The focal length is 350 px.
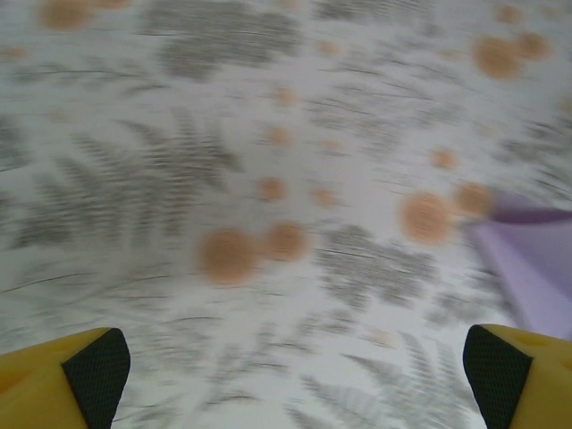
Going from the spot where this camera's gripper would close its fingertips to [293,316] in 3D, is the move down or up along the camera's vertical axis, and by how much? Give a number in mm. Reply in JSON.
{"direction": "down", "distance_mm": 33}

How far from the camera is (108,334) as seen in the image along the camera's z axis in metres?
0.086

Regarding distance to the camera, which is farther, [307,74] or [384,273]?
[307,74]

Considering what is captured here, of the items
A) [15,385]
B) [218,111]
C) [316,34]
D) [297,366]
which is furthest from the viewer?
[316,34]

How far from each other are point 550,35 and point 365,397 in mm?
361

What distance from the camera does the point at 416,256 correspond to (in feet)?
0.819

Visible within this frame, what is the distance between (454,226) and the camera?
0.259 metres

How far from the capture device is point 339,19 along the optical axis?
303mm

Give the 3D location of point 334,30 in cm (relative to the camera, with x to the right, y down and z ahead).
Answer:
(3.9, -15.9, 29.9)

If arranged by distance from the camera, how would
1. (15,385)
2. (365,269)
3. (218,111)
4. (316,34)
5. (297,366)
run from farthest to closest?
(316,34) > (218,111) > (365,269) > (297,366) > (15,385)

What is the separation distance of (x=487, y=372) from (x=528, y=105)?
29.9cm

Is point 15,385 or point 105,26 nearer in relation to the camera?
point 15,385

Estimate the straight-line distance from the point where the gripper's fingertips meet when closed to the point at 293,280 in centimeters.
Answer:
14.3

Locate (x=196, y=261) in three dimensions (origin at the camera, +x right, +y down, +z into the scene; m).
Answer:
(-0.062, 0.031, 0.233)

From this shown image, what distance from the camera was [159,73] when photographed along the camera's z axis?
0.270 m

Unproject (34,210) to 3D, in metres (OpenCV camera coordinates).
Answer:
(-0.171, -0.003, 0.231)

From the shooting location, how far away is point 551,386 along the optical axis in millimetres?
64

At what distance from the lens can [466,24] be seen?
31.7cm

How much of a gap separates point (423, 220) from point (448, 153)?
6.3 centimetres

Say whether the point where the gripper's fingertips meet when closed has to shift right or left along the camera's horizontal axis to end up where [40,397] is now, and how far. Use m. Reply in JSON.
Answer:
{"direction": "left", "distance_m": 0.048}

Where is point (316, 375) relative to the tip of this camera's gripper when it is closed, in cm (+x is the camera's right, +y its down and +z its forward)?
(1.6, 6.8, 12.7)

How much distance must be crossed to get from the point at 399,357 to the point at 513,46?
0.968 feet

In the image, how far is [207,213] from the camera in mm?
243

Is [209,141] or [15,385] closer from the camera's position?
[15,385]

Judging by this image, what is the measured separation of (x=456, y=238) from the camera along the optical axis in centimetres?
25.7

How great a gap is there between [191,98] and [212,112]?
2.0 centimetres
